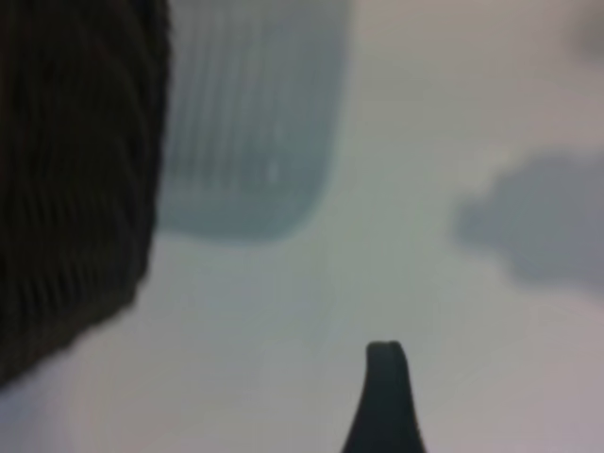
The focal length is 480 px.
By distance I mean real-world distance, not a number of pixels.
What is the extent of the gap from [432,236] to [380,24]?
170 mm

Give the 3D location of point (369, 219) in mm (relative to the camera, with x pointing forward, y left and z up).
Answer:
(323, -43, -2)

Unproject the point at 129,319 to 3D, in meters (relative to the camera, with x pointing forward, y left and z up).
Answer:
(0.354, 0.127, -0.075)

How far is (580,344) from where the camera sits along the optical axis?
0.266 m

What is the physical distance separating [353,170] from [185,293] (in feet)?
0.486

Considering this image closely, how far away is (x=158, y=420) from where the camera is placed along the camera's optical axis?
32.5cm

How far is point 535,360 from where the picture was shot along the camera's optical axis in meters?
0.271

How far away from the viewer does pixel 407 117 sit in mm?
337

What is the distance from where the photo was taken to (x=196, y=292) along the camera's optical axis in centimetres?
34.5

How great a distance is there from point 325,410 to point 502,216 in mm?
160

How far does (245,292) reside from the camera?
334 mm

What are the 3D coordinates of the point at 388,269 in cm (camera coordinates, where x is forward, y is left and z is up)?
(30.9, -5.3, -3.4)

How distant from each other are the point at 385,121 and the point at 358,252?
0.096 meters

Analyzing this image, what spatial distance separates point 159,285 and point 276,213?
0.331 ft

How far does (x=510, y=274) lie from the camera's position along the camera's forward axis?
0.288m

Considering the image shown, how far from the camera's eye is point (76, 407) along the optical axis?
34.5cm

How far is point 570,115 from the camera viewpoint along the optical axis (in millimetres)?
305

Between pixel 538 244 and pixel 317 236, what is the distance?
0.446 feet
